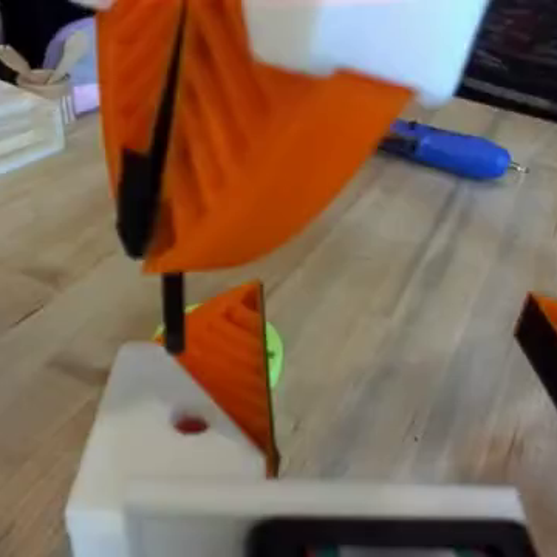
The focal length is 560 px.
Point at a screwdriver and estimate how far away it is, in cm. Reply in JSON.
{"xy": [468, 155], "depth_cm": 64.1}
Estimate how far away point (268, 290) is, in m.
0.461
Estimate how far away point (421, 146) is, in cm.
66.3
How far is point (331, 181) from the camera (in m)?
0.090
